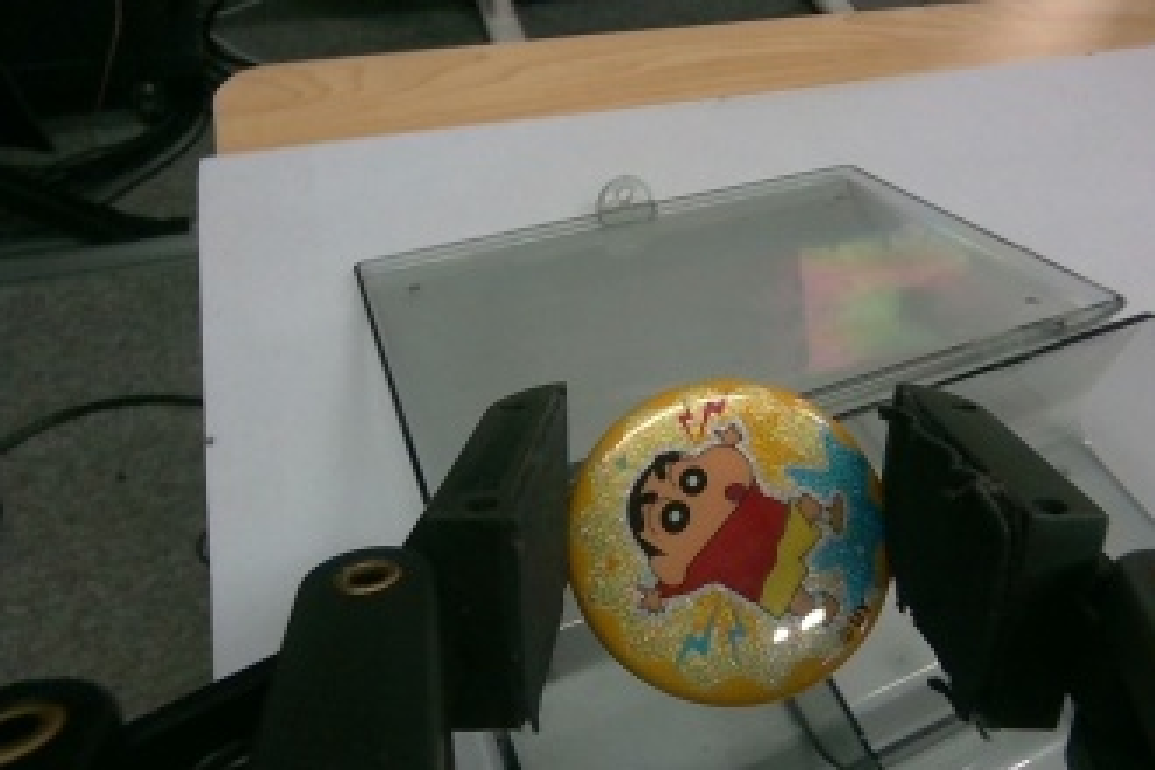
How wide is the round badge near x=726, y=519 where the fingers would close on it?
3.6 cm, roughly.
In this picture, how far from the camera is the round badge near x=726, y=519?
Estimated at 8.8 cm.
